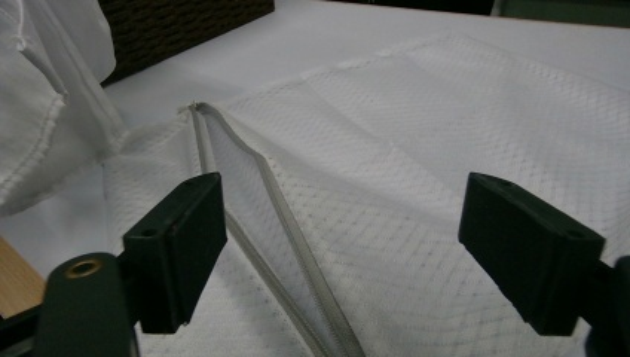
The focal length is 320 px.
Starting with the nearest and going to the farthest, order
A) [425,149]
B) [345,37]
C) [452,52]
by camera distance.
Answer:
[425,149] < [452,52] < [345,37]

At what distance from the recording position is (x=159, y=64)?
0.38 metres

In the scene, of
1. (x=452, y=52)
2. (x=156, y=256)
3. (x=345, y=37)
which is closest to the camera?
(x=156, y=256)

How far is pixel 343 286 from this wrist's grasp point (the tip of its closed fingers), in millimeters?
58

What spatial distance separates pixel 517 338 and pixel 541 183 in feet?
0.35

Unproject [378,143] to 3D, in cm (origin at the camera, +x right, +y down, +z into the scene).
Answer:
(4.6, -2.5, 23.5)

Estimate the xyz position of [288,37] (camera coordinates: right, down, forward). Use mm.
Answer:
(-33, -179, 412)

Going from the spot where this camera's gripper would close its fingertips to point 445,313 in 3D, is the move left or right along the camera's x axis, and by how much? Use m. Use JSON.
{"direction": "right", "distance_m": 0.049}

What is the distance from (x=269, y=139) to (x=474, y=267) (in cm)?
16.4

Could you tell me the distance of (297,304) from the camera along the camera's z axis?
15.2 centimetres

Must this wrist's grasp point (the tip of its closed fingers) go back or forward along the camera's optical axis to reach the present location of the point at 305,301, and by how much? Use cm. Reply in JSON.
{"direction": "forward", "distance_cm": 4.0}

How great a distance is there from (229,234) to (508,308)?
0.475 feet

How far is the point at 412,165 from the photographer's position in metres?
0.22

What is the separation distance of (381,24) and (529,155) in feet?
0.93

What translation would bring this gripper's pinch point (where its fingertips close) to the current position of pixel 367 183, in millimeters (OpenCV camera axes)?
(25, -3, 95)

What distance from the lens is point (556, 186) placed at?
0.637 ft

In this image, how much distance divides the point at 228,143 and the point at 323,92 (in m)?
0.10

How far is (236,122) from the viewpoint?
0.27m

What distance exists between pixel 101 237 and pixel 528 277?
0.22m

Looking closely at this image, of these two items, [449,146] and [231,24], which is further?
[231,24]

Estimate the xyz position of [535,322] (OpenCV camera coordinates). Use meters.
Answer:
(0.050, 0.033, 0.073)

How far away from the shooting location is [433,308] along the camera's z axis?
144mm

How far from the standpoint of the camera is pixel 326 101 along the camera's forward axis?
284 mm

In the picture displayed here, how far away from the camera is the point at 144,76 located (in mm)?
361

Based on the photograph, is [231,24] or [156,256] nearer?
[156,256]

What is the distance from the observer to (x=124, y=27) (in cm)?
34.2
